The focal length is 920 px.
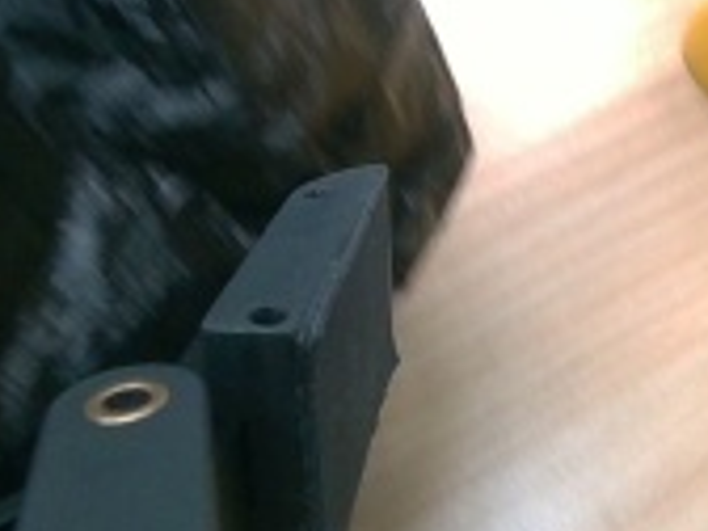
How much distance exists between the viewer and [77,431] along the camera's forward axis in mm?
71

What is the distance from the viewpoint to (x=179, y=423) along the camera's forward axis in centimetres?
7.1

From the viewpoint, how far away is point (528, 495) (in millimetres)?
210

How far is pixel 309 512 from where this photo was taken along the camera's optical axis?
3.11 inches

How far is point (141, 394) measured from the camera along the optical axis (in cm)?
7.5

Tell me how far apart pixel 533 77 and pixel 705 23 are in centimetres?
5.8

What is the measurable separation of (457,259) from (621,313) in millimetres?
47

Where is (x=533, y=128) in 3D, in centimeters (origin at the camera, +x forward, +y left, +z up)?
(27.7, -5.6, 4.2)

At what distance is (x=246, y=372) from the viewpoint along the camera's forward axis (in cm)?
7.7

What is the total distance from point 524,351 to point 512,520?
4.3 cm

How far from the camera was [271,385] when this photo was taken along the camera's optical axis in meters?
0.076

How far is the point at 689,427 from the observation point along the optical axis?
214mm

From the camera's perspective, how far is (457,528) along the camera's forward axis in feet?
0.682

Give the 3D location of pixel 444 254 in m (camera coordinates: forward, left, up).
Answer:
(0.253, -0.026, 0.003)

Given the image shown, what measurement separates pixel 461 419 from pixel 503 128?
0.322 feet

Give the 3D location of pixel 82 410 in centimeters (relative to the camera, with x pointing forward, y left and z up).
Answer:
(7.4, 2.0, -1.1)

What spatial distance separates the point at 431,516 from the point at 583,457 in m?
0.038
